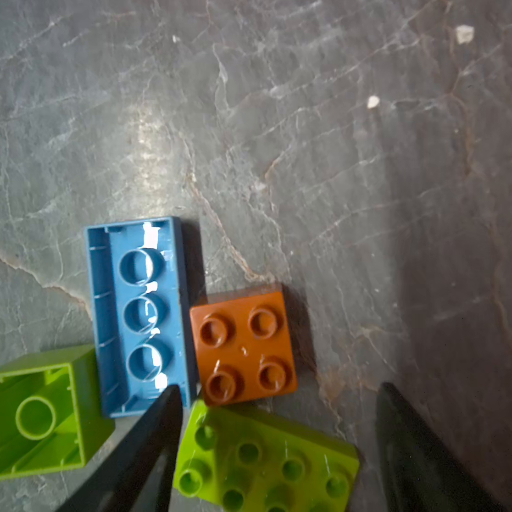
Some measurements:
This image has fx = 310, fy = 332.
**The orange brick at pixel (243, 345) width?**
around 31 millimeters

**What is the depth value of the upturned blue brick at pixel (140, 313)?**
around 113 millimeters

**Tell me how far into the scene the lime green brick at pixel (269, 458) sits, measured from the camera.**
around 110 millimeters

